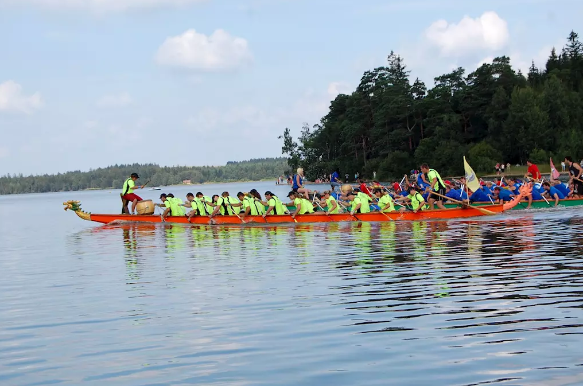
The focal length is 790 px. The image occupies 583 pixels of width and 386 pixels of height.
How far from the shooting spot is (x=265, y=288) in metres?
14.7

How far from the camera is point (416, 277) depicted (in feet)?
48.6

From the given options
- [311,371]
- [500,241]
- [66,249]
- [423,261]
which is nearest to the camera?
[311,371]

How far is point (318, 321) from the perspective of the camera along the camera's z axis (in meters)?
11.0

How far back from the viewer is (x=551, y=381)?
7.16 metres

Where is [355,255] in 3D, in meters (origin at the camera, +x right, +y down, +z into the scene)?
(1.57, 1.53, 19.41)

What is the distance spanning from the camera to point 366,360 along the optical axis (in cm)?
851

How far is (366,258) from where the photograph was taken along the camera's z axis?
18.7m

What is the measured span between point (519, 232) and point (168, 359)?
614 inches

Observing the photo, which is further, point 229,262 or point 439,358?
point 229,262

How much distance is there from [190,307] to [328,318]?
2865mm

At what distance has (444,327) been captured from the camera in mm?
9938

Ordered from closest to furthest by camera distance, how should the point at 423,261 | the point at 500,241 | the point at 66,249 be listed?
the point at 423,261 → the point at 500,241 → the point at 66,249

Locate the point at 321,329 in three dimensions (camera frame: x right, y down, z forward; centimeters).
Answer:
(39, 179, 1042)

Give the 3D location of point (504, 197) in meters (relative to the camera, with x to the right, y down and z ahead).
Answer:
(8.10, 0.15, 29.92)

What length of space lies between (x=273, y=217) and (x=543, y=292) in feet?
62.5

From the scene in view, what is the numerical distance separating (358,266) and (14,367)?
8826 millimetres

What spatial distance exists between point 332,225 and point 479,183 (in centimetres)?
560

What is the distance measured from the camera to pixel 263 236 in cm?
2695

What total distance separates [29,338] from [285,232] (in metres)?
17.0

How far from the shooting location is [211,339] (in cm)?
1031

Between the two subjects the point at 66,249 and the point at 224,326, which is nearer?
the point at 224,326

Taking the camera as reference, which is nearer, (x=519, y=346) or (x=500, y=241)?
(x=519, y=346)
